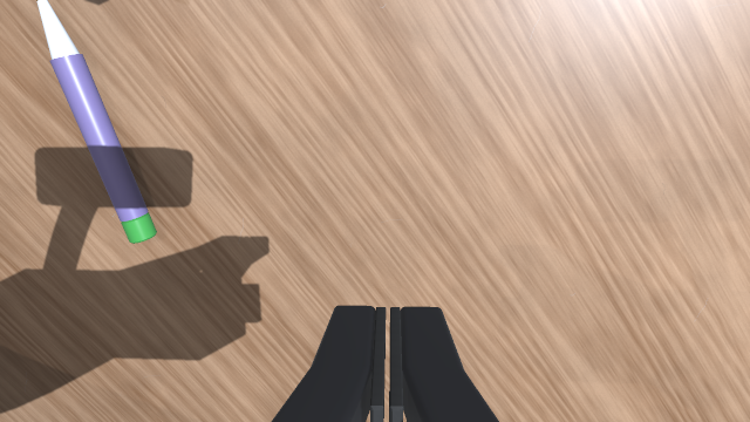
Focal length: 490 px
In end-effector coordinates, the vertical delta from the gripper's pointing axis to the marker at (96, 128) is 2.2 cm up.
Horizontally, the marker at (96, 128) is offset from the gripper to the left.
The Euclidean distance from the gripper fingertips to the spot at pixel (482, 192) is 16.7 cm.
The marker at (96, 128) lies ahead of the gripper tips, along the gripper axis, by 14.8 cm.
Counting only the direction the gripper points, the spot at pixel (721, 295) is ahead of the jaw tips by 15.8 cm.
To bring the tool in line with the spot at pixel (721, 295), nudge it right.
